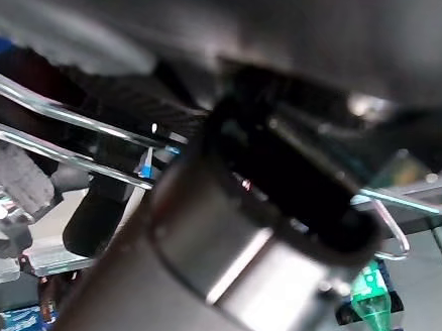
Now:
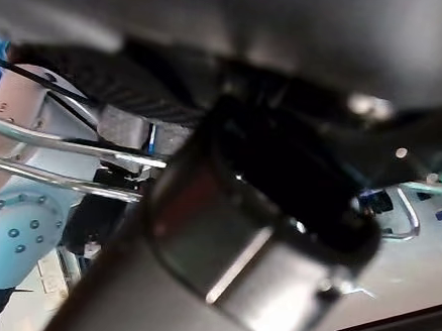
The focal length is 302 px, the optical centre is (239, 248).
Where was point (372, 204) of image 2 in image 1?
hidden
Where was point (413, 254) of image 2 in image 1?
out of view
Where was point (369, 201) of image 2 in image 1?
hidden
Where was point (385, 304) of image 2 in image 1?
out of view
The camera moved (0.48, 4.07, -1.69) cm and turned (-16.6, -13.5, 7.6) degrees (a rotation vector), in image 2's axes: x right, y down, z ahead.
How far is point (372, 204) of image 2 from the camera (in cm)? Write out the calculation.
Same point in image 1: hidden, so can't triangulate
Depth by eye ~ 61.4 cm
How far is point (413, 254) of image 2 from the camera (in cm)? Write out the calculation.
Same point in image 1: out of view, so can't triangulate
Depth by eye ~ 62.6 cm
